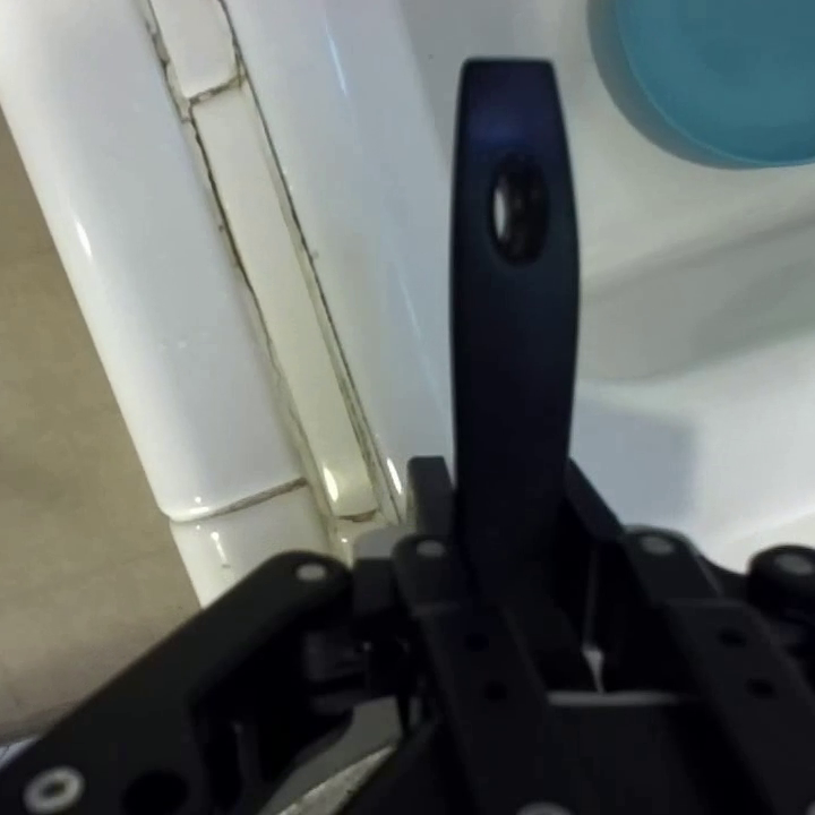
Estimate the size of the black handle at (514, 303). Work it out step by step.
Real size ~ 8.2 cm
Opposite edges: (514, 61), (514, 574)
Apparent size = 574 - 61 = 513 px
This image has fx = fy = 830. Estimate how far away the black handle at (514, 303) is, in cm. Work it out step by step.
Distance = focal length * real size / apparent size = 830 * 8.2 / 513 = 13.3 cm
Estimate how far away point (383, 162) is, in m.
0.196
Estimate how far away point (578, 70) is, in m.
0.369
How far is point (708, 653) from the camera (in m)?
0.095
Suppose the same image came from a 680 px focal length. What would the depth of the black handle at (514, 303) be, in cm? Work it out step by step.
Distance = focal length * real size / apparent size = 680 * 8.2 / 513 = 10.9 cm
